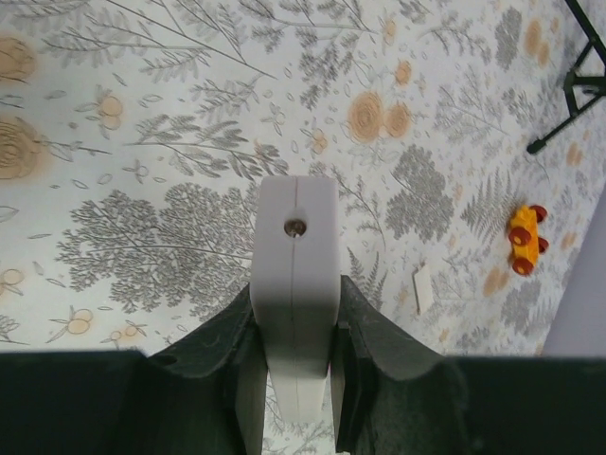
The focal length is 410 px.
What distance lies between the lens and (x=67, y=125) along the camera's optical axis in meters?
0.199

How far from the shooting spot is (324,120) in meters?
0.300

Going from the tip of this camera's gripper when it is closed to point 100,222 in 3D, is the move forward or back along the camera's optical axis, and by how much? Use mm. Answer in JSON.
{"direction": "forward", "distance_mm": 71}

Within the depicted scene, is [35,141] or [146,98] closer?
[35,141]

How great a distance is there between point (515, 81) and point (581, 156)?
1.036 feet

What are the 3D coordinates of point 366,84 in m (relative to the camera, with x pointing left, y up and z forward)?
(-0.050, 0.111, 0.317)

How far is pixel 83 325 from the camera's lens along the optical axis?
228 millimetres

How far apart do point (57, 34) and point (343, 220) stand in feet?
0.745

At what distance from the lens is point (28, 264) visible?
0.668ft

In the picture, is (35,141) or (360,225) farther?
(360,225)

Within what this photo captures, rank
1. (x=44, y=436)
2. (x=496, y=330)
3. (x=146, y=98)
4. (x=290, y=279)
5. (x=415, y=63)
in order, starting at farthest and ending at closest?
(x=496, y=330), (x=415, y=63), (x=146, y=98), (x=290, y=279), (x=44, y=436)

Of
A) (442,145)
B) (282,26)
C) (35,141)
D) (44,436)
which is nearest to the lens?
(44,436)

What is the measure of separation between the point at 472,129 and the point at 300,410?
371 millimetres

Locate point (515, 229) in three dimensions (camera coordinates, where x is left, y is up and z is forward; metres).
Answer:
(-0.289, -0.003, 0.546)

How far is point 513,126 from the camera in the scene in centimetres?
49.1

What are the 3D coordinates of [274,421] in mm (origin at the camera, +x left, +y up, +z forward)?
(25, -168, 351)

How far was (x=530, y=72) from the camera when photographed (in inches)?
19.00

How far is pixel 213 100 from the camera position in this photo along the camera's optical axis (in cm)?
24.2

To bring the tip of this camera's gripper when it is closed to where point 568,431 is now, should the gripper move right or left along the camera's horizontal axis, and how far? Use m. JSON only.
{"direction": "right", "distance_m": 0.020}

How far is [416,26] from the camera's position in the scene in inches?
13.18

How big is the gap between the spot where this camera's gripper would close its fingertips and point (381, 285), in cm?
26.5

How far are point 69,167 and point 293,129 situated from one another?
0.461ft

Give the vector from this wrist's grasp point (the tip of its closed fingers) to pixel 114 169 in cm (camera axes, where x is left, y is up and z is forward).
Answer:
(10.1, 5.1, 6.8)

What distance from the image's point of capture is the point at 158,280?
0.820 feet

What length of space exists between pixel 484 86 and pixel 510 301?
0.371m

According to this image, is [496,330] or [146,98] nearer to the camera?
[146,98]

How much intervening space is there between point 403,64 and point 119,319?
0.942 ft
